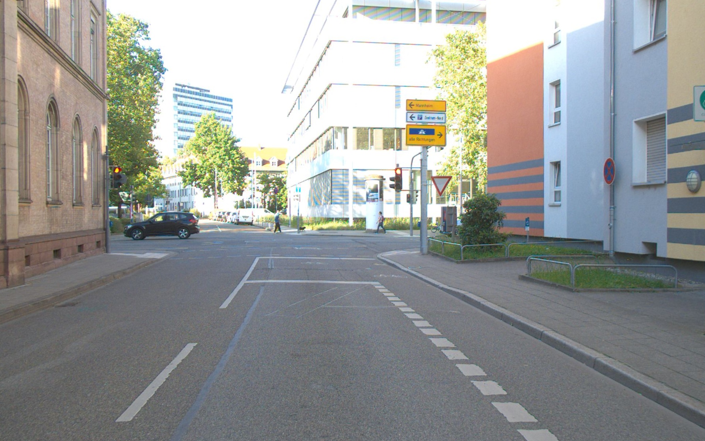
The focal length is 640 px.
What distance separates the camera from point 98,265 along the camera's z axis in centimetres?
1916

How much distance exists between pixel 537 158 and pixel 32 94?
689 inches

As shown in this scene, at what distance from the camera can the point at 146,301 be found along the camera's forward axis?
12.0 meters

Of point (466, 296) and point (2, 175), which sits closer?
point (466, 296)

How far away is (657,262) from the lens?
43.9 feet

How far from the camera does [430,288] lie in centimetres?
1408

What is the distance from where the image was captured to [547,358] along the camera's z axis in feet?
23.1

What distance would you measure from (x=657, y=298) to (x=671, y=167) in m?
3.23

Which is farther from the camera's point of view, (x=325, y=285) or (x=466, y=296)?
(x=325, y=285)

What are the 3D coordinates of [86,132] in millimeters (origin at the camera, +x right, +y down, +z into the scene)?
(-9239, -2918, 22093)

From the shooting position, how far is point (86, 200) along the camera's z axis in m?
22.0

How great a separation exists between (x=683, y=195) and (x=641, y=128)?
2245 millimetres

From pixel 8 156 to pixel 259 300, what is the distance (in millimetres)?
6391

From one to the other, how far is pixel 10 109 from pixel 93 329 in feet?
21.3

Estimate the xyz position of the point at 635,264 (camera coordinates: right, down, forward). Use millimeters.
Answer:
(6333, 936, 14292)

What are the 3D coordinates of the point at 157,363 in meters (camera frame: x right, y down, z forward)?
(-2.03, 1.42, 6.63)

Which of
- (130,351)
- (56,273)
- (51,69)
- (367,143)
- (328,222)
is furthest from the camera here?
(367,143)

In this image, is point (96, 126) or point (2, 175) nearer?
point (2, 175)

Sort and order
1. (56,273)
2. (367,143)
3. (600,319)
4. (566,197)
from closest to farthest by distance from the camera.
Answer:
(600,319) → (56,273) → (566,197) → (367,143)

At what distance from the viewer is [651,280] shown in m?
12.4

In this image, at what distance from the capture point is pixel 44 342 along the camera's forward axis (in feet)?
26.8

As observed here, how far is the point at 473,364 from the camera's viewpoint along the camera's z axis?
6.75m

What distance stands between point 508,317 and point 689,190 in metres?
4.95
